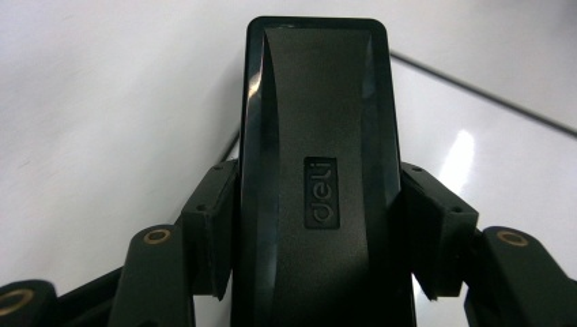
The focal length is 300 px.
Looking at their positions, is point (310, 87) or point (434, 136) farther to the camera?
point (434, 136)

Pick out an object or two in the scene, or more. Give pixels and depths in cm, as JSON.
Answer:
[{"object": "black oblong block", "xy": [316, 123], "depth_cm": 8.2}]

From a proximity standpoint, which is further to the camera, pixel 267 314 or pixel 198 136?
pixel 198 136

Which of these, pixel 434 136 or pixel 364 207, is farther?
pixel 434 136

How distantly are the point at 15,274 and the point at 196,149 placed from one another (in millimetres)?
83

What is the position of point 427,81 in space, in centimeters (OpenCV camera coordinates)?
(6.1, -3.6, 12.8)

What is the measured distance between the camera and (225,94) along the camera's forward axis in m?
0.132

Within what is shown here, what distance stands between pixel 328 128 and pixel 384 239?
0.032 metres

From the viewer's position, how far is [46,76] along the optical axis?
0.135 m

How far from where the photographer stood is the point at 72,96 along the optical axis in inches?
5.20

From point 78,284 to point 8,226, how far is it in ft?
0.126

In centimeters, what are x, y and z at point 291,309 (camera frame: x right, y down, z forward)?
(0.1, 3.4, 6.9)

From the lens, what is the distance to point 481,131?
12.2cm

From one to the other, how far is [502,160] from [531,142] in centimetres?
1.5

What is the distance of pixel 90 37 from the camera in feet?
0.459

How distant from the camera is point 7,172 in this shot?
4.86 inches

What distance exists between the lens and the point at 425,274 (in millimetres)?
69

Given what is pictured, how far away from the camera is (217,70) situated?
0.442ft
